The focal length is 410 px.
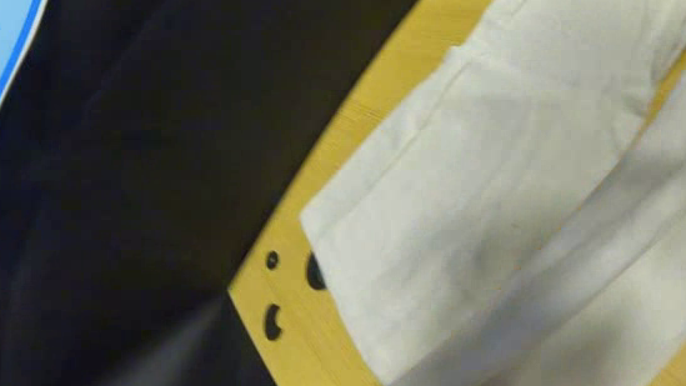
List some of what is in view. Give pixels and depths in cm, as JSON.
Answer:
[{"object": "booth wall", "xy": [141, 103], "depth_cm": 29.0}, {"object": "trousers", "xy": [541, 165], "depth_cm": 27.7}]

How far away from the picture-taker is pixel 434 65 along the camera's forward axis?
1.324 ft

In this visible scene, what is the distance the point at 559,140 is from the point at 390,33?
0.271m

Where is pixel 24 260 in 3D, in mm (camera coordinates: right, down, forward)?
(-270, 53, 255)

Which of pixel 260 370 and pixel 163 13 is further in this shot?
pixel 260 370

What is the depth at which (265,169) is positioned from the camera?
1.406 ft

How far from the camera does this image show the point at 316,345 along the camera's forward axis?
35.5 centimetres

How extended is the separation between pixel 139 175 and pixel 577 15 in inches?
17.29

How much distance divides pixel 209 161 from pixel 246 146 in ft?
0.145

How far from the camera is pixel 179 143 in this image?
333 millimetres

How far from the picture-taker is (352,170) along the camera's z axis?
41.6 cm

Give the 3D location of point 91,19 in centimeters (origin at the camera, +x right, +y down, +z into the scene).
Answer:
(-18.2, -15.5, 22.8)

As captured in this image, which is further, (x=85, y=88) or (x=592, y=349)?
(x=85, y=88)

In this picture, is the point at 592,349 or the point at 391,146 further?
the point at 391,146

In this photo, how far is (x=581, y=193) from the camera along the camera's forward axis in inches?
9.72

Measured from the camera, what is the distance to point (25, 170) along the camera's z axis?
23.8cm

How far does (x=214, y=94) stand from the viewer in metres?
0.332

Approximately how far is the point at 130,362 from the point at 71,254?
18.0cm
